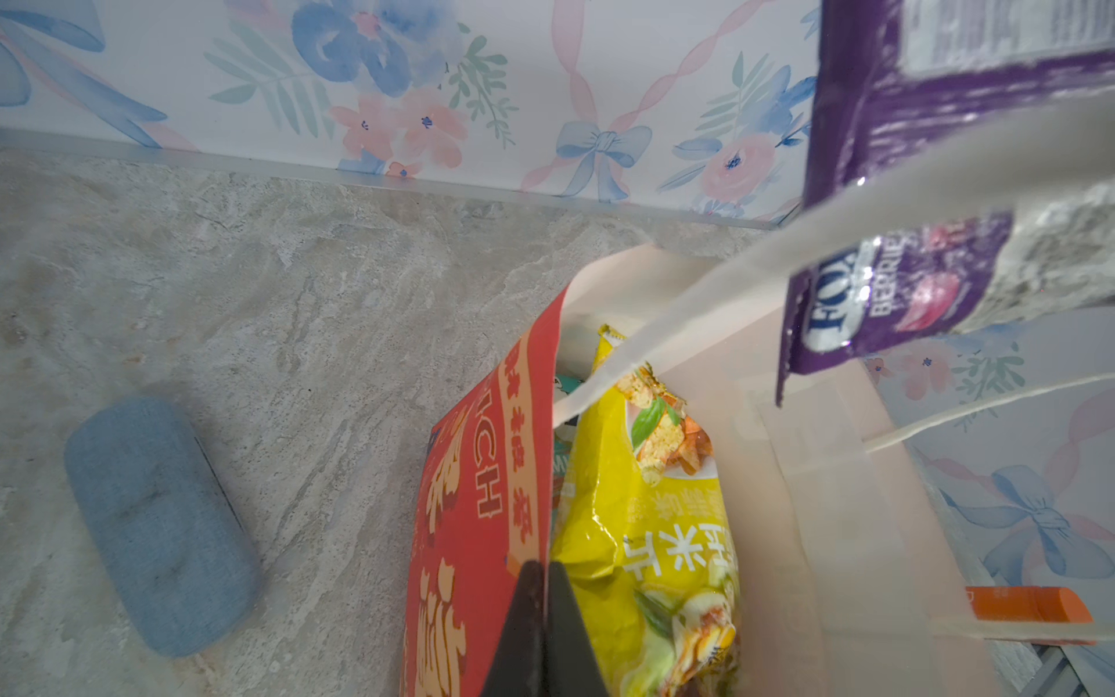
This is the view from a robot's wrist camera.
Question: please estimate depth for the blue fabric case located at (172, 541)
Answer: Looks like 23.6 cm.

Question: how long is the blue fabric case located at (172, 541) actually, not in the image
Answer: 15.8 cm.

